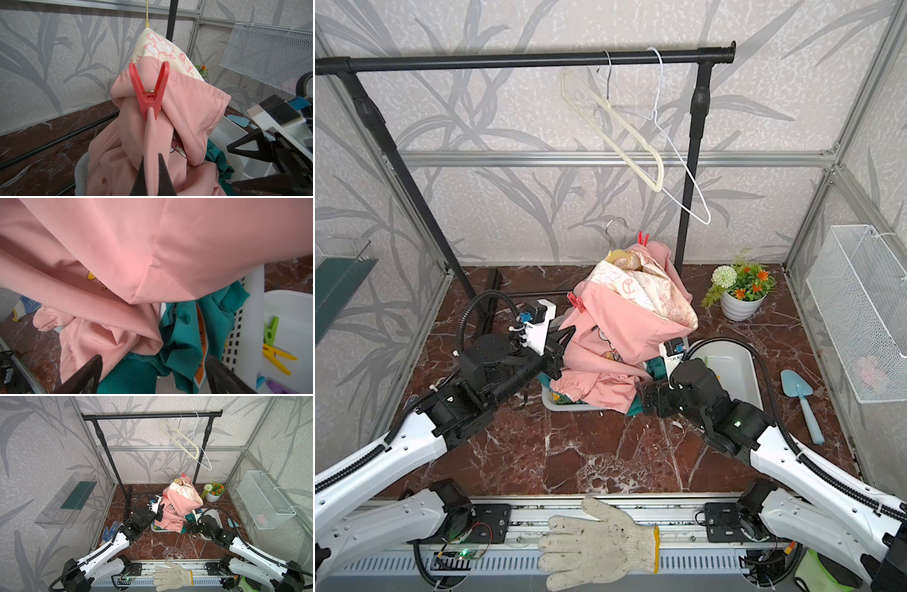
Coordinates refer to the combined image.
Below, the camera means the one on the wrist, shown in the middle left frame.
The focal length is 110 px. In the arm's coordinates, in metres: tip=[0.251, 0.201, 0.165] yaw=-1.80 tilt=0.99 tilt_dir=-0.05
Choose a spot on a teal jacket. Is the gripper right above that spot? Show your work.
Teal jacket: at (184, 333)
Spot straight below the gripper: (163, 359)
Error right in the image ≈ 0.029 m
Error up in the image ≈ 0.023 m
Image right, in the arm's axes = (cos(yaw), sin(yaw)) = (cos(-1.80), sin(-1.80)) = (-0.227, -0.974)
Image up, in the arm's axes = (-sin(yaw), cos(yaw)) = (0.974, -0.227)
Move = error right · image right + error up · image up = 0.029 · (-0.227, -0.974) + 0.023 · (0.974, -0.227) = (0.016, -0.033) m
New position = tip + move = (0.251, 0.201) + (0.016, -0.033) = (0.267, 0.168) m
Distance to move = √(0.016² + (-0.033)²) = 0.037 m
Lined up (within 0.02 m)? 0.037 ≥ 0.02, so no
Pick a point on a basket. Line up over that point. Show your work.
Basket: at (250, 303)
Spot straight below the gripper: (163, 359)
Error right in the image ≈ 0.117 m
Error up in the image ≈ 0.062 m
Image right, in the arm's axes = (cos(yaw), sin(yaw)) = (cos(-1.80), sin(-1.80)) = (-0.227, -0.974)
Image up, in the arm's axes = (-sin(yaw), cos(yaw)) = (0.974, -0.227)
Move = error right · image right + error up · image up = 0.117 · (-0.227, -0.974) + 0.062 · (0.974, -0.227) = (0.034, -0.128) m
New position = tip + move = (0.251, 0.201) + (0.034, -0.128) = (0.285, 0.073) m
Distance to move = √(0.034² + (-0.128)²) = 0.132 m
Lined up before moving (within 0.02 m)? 0.132 ≥ 0.02, so no
